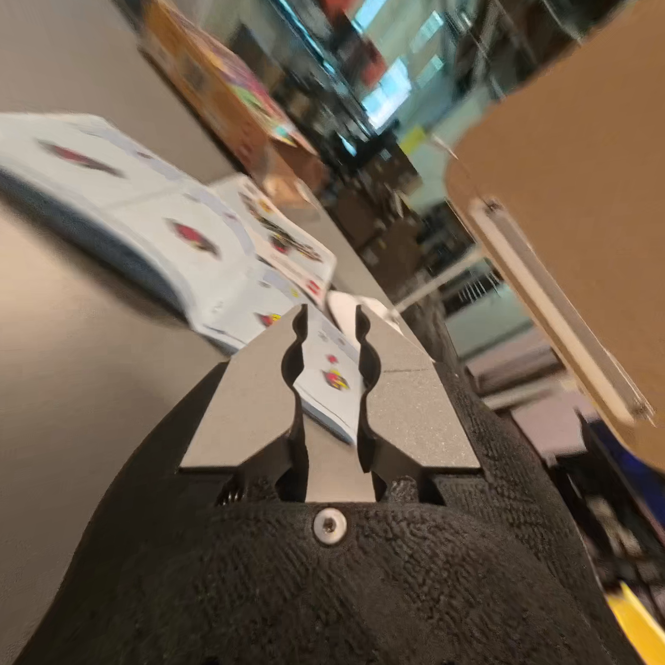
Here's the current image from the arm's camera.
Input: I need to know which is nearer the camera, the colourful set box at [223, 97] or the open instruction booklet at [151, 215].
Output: the open instruction booklet
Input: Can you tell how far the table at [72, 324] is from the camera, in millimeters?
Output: approximately 115mm
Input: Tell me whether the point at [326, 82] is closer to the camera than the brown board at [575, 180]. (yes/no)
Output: no
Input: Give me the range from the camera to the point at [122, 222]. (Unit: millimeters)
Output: approximately 134mm
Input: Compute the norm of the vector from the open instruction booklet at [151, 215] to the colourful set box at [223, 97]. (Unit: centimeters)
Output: approximately 21.4cm
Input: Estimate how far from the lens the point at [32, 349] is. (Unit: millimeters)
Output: approximately 102mm
